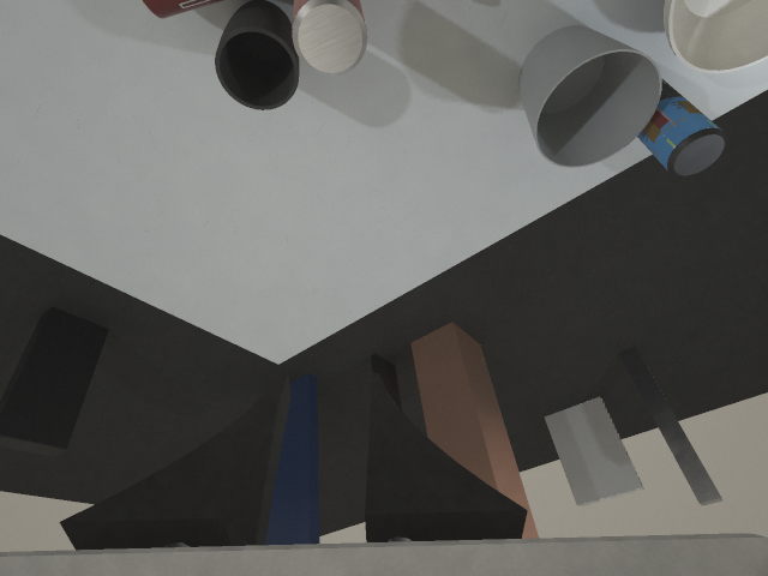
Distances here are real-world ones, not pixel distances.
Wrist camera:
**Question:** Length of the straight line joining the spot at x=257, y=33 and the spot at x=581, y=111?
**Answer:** 35.9 centimetres.

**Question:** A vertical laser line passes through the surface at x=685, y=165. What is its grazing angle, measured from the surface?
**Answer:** 90 deg.

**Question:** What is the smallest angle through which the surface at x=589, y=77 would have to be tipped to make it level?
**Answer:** 1 deg.

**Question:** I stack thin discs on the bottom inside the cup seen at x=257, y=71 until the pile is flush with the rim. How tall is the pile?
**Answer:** 8.1 centimetres.

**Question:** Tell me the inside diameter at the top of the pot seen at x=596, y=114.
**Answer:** 11.5 centimetres.

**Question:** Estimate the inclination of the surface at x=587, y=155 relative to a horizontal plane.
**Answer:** 83 deg.

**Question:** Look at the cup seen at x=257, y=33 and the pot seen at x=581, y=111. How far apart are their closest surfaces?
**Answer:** 22.2 centimetres.

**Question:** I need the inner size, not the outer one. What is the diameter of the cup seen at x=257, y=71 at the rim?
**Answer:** 6.1 centimetres.

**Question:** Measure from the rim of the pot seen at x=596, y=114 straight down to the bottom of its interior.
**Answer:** 8.9 centimetres.

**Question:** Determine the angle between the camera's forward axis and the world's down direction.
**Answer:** 50 deg.

